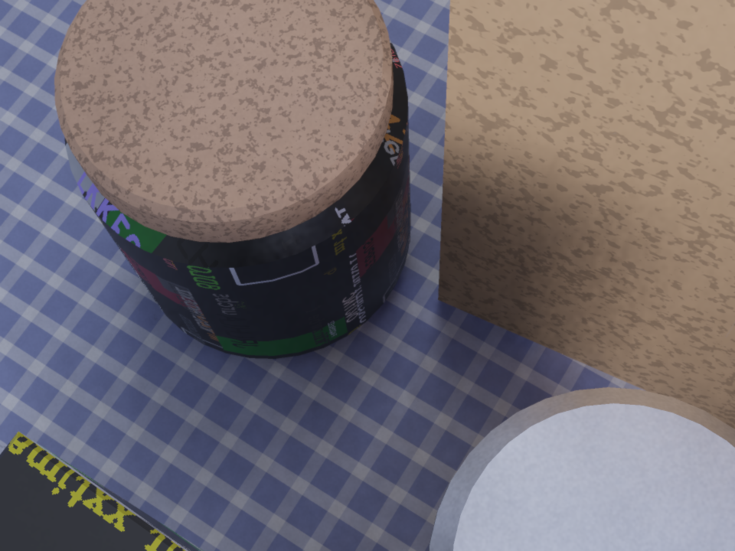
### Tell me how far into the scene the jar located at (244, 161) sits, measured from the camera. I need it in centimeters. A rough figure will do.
approx. 23 cm

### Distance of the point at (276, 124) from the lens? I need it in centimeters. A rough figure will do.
approx. 24 cm

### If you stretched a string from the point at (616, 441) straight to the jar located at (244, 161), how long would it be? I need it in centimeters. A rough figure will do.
approx. 10 cm

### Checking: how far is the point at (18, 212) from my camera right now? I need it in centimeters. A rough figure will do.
approx. 34 cm

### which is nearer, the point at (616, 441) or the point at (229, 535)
the point at (616, 441)

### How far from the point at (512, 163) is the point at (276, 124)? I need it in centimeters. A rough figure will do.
approx. 5 cm

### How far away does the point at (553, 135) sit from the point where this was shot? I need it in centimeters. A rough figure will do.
approx. 21 cm

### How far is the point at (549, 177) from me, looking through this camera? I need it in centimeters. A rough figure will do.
approx. 22 cm

